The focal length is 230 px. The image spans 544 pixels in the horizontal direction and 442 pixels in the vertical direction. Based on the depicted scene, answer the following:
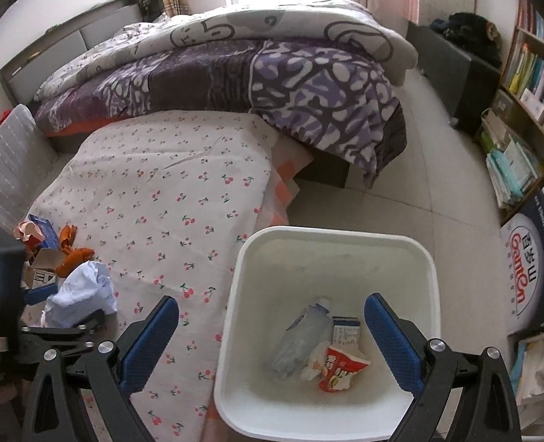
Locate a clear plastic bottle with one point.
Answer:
(299, 341)

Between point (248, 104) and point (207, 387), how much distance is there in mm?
457

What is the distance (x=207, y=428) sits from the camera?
0.484 feet

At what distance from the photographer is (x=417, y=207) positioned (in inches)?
22.56

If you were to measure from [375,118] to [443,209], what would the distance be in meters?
0.41

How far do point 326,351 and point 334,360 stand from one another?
0.111 ft

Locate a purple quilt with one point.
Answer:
(277, 75)

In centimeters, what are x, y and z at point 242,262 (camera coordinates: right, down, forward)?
(-3.1, 4.4, 23.8)

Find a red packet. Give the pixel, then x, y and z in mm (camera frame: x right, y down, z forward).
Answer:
[341, 368], at (121, 253, 328)

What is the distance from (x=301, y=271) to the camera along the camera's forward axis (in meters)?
0.33

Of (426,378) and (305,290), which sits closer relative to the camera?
(426,378)

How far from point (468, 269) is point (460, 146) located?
1.959 feet

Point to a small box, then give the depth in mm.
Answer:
[346, 330], 404 mm

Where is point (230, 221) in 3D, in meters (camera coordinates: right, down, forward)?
(-0.047, 0.000, 0.264)

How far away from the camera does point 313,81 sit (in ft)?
1.13

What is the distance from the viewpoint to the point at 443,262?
1.566 feet

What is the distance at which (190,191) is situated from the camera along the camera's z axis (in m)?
0.30

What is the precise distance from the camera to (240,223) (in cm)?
26.4

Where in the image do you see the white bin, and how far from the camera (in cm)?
(336, 241), 25.3 cm

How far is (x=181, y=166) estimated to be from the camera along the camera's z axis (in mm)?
322

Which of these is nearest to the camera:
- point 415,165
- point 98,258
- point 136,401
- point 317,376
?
point 136,401

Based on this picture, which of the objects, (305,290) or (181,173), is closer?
(181,173)
